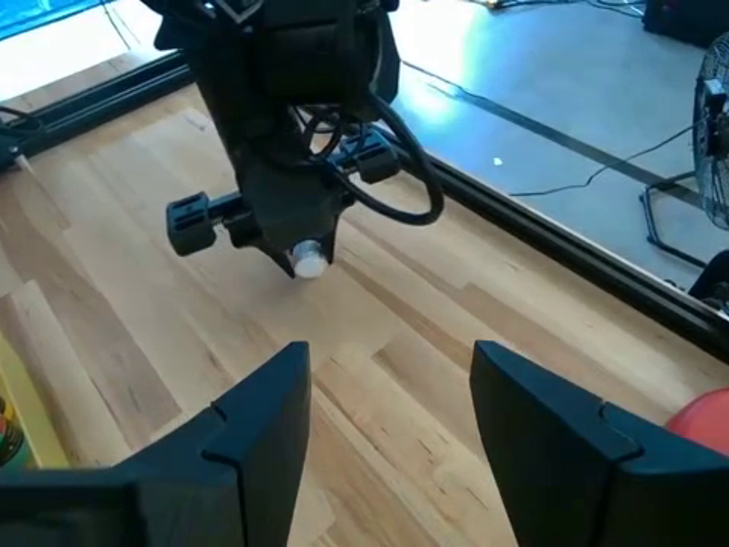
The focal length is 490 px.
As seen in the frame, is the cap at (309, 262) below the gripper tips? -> no
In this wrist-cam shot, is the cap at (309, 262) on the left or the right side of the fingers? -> left
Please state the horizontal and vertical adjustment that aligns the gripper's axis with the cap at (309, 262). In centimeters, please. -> left by 4.5 cm; down by 7.3 cm
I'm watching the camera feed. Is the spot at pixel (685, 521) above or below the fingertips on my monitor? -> below
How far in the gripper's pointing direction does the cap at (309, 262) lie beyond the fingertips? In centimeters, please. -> 27.1 cm
